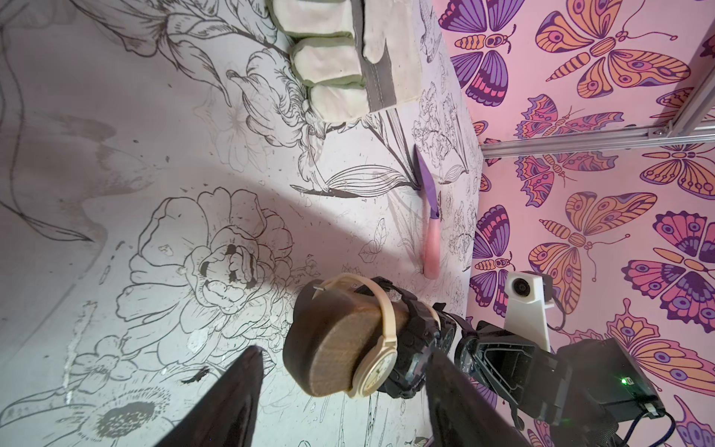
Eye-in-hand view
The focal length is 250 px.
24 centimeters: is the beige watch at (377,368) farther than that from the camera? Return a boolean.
false
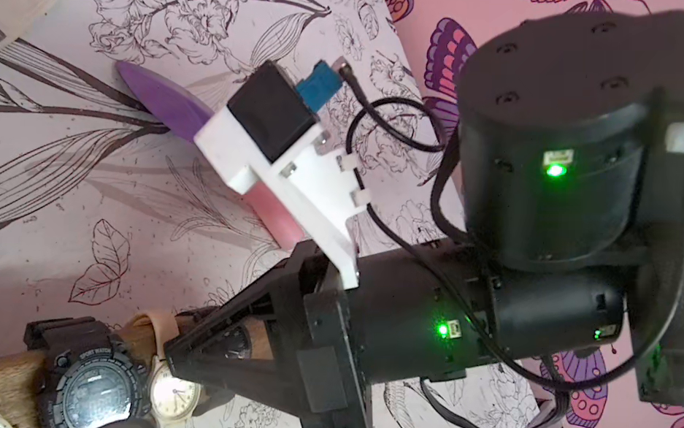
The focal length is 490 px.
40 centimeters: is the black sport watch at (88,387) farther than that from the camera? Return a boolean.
false
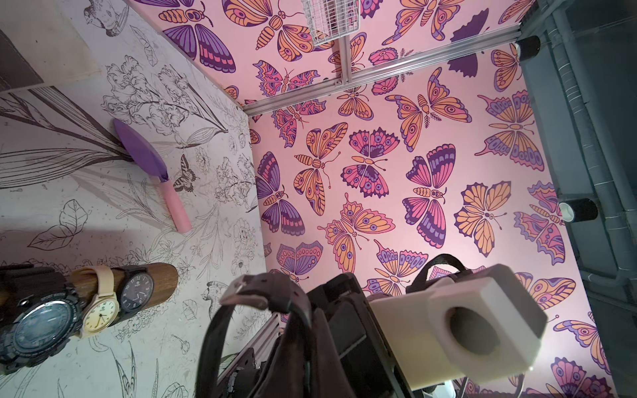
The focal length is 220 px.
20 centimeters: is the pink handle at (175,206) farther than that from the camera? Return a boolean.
true
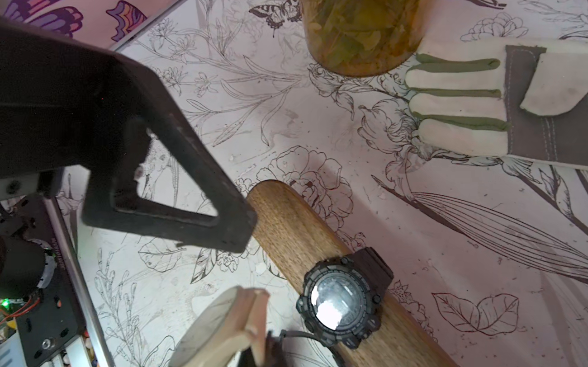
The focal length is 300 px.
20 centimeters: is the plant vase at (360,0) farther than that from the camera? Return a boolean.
true
